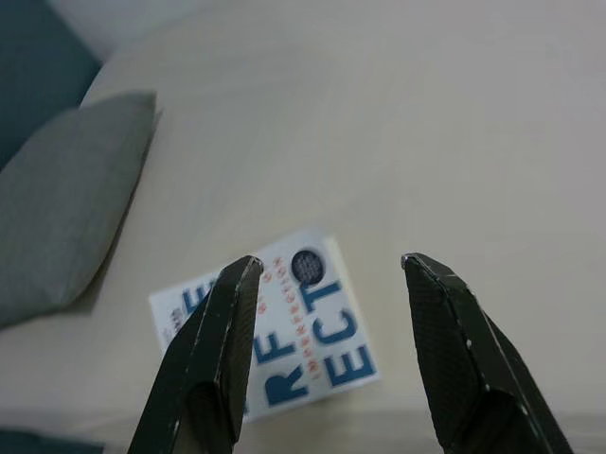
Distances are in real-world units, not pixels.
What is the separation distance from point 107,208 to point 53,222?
0.066 m

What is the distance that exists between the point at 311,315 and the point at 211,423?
267 millimetres

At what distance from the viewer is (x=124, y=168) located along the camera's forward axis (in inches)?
21.98

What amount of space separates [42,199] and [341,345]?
43.0cm

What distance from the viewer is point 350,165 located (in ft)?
1.497

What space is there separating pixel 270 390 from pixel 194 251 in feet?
0.679

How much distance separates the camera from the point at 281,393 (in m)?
0.332

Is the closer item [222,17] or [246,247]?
[246,247]

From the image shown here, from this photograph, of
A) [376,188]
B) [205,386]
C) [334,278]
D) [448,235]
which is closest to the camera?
[205,386]

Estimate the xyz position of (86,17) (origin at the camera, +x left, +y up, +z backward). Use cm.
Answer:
(48.6, 45.6, -84.5)

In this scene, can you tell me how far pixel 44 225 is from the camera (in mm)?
470

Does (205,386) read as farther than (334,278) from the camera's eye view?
No

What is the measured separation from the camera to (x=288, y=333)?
339 mm

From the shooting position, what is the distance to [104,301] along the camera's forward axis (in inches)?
19.42

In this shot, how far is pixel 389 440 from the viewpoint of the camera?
0.317 meters

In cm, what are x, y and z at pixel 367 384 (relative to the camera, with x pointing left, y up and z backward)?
(-4.9, -13.2, -32.4)

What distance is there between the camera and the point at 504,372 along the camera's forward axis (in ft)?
0.220

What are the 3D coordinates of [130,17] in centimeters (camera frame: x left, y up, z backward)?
(39.2, 45.8, -84.8)

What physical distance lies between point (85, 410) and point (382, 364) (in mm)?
358

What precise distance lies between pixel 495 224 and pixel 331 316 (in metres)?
0.175

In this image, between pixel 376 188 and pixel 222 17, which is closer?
pixel 376 188

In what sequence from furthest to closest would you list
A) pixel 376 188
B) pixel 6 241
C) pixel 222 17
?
pixel 222 17 > pixel 6 241 > pixel 376 188

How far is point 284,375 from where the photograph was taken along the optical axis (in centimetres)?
33.4
